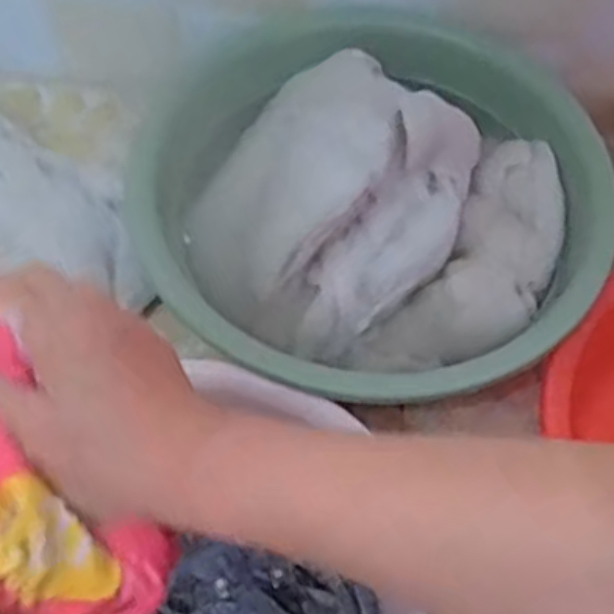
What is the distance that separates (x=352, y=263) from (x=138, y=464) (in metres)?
0.499

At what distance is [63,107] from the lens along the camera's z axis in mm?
1078

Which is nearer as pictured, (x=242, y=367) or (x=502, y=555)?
(x=502, y=555)

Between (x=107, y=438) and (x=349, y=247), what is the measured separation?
50.9 cm

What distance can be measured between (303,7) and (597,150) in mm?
355

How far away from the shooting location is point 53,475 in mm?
345

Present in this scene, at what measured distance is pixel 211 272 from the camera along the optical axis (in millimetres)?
838

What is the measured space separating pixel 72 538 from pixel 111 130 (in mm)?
760

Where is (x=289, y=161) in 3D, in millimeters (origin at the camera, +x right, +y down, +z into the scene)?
(-16, -134, 813)

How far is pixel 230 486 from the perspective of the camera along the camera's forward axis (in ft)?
1.110

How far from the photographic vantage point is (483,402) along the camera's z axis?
876 mm

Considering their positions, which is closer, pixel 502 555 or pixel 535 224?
pixel 502 555

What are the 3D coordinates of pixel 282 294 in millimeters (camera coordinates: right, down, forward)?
(-22, -11, 789)

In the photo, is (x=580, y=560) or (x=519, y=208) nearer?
(x=580, y=560)

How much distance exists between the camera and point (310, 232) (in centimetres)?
77.9

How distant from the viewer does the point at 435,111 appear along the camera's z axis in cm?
79.8

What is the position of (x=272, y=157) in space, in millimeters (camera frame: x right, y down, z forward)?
(-33, -143, 841)

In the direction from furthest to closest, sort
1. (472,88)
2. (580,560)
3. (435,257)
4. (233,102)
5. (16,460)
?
(233,102) > (472,88) > (435,257) > (16,460) > (580,560)

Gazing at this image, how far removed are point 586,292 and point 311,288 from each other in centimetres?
24.9

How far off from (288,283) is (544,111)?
0.326 meters

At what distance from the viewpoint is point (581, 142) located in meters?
0.863

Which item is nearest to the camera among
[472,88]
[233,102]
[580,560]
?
[580,560]

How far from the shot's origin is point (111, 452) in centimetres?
34.1
